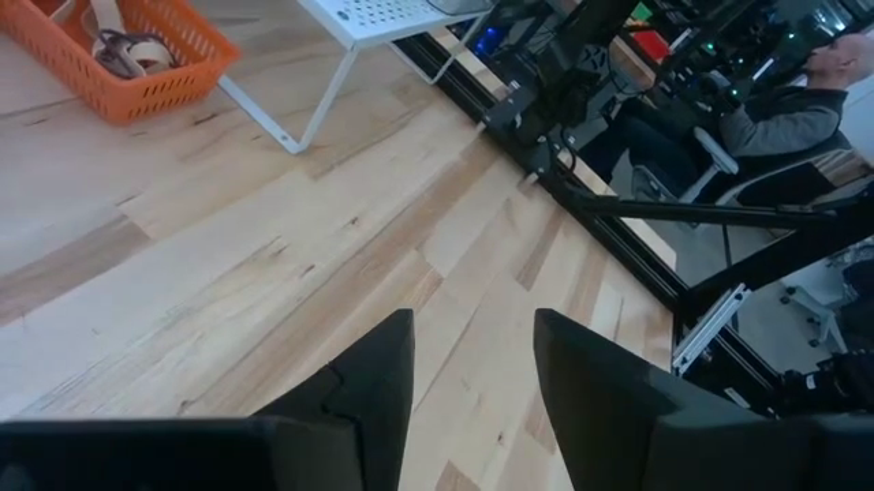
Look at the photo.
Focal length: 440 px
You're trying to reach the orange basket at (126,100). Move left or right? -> The answer is left.
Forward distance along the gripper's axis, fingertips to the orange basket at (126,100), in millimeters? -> I'd say 230 mm.
